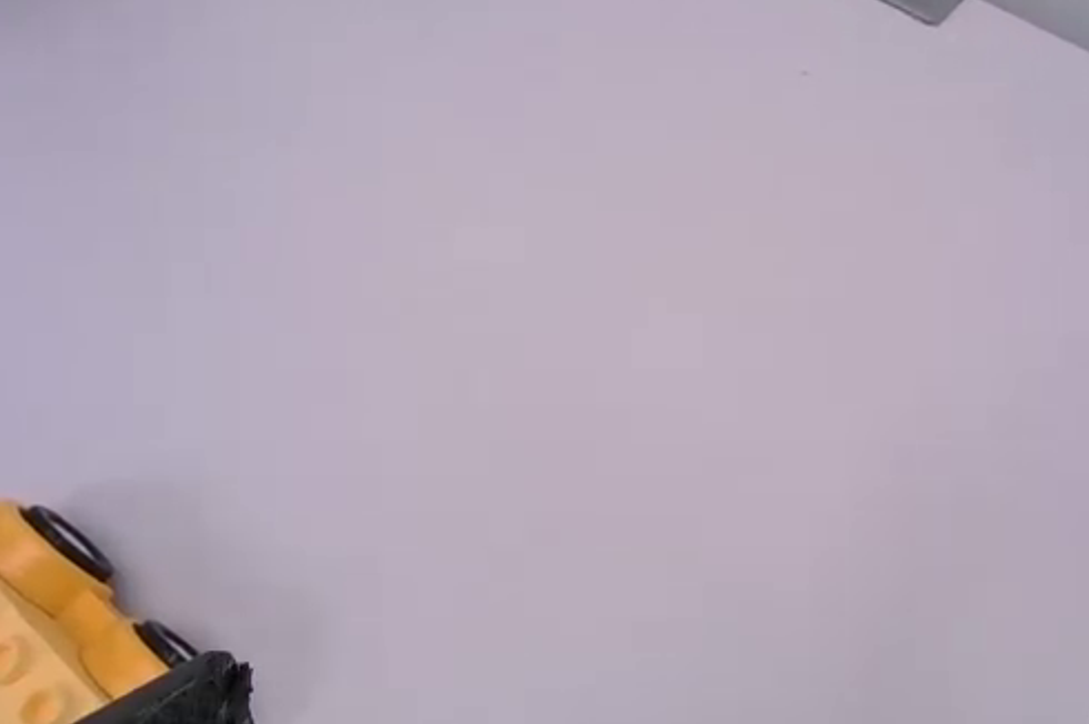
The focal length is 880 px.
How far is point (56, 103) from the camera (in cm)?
31.9
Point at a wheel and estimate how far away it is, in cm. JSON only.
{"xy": [72, 545], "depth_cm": 22.1}
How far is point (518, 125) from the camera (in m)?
0.324
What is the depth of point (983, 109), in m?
0.341
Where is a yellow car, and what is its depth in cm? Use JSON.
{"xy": [47, 647], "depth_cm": 19.4}
